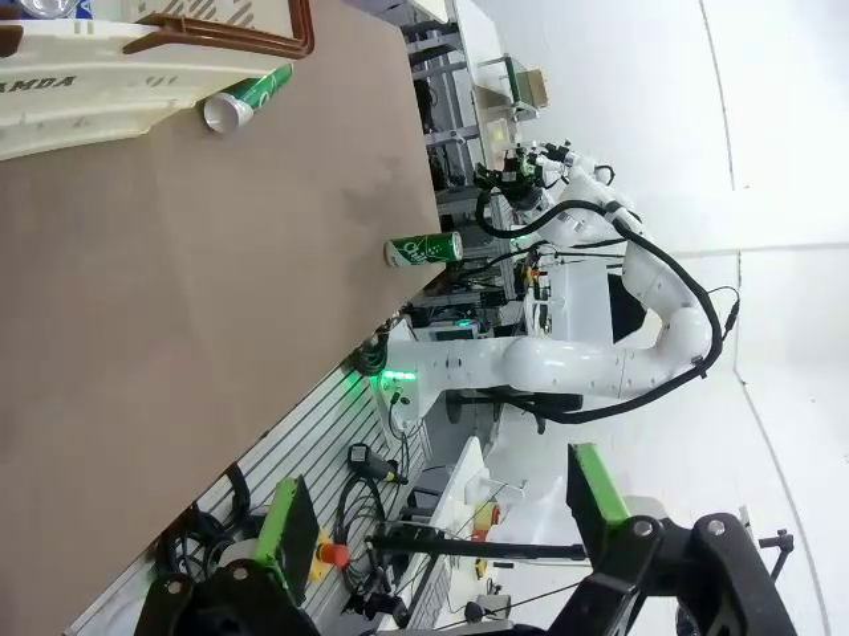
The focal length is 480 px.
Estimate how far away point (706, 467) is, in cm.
271.5
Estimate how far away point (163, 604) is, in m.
0.080
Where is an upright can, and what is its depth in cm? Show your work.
Location: (425, 247)
Edges: (383, 254), (461, 246)
Size in the image = √((461 - 383)² + (254 - 246)²) = 78 px
Real size ≈ 14.4 cm
Distance = focal length × real size / size in the image = 480 × 14.4 / 78 = 88.6 cm
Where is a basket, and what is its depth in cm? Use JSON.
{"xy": [93, 100], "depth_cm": 23.3}
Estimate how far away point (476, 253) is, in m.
2.726
